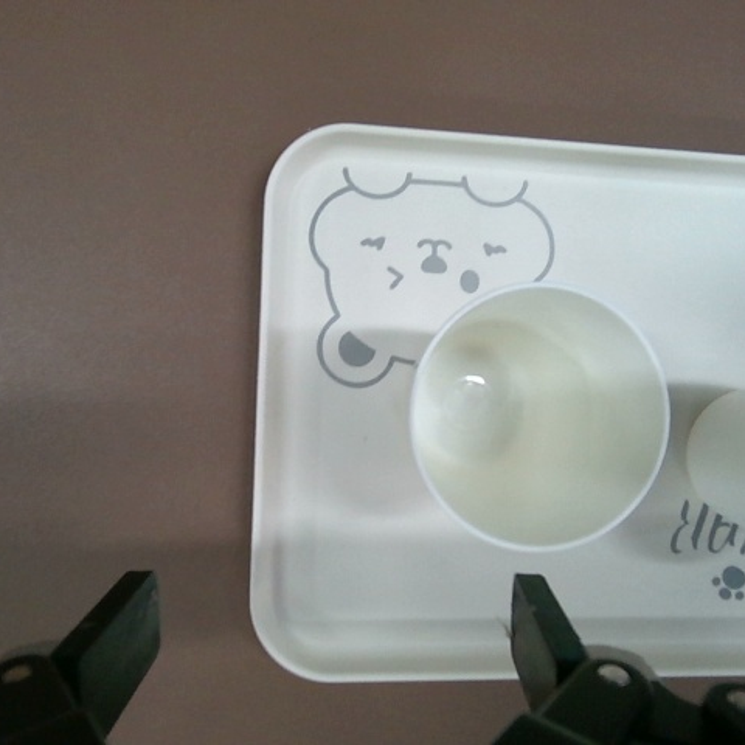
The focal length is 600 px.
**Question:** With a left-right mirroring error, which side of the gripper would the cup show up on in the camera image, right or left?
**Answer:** left

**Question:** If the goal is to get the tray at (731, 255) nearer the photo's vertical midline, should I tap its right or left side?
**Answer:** right

